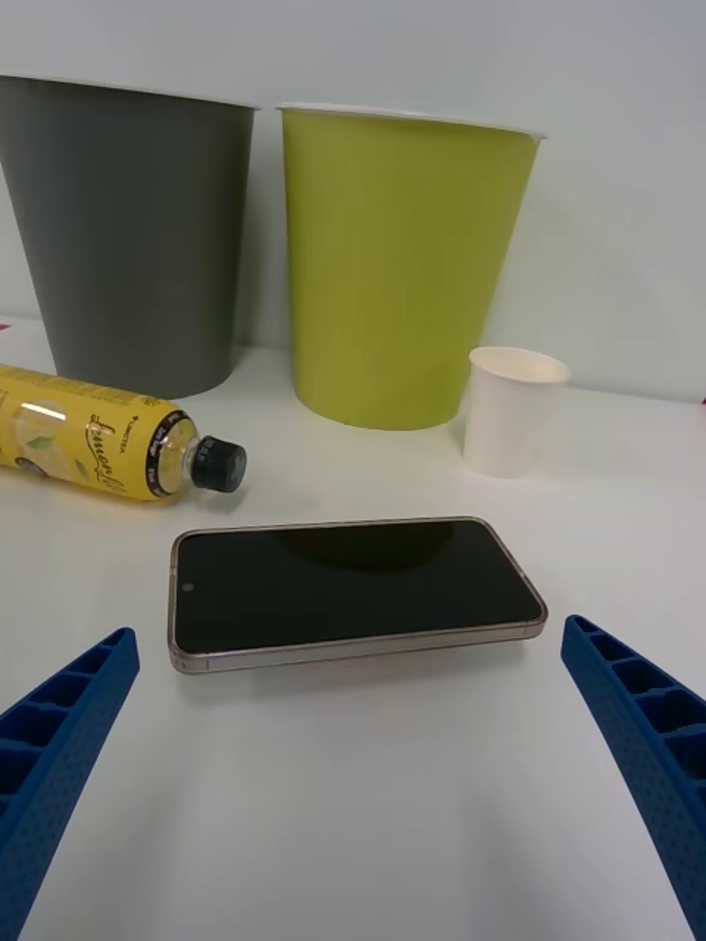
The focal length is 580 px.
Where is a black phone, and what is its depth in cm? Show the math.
Location: (224, 599)
Endpoints: (170, 604), (523, 574)
Size in pixels = √((523 − 170)² + (604 − 574)²) = 354 px
True size ≈ 16.2 cm
Distance = focal length × true size ÷ size in pixels = 580 × 16.2 ÷ 354 = 26.5 cm
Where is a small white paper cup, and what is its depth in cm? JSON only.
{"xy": [511, 403], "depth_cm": 39.8}
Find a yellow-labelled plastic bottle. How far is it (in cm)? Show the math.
Location: (103, 438)
Endpoints: (106, 491), (128, 393)
Size in pixels = √((128 − 106)² + (491 − 393)²) = 100 px
True size ≈ 6.0 cm
Distance = focal length × true size ÷ size in pixels = 580 × 6.0 ÷ 100 = 34.8 cm
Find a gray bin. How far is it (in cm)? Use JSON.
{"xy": [131, 237], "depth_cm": 42.0}
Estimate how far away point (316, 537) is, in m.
0.285
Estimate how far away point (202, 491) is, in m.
0.382
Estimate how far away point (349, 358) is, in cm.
46.2
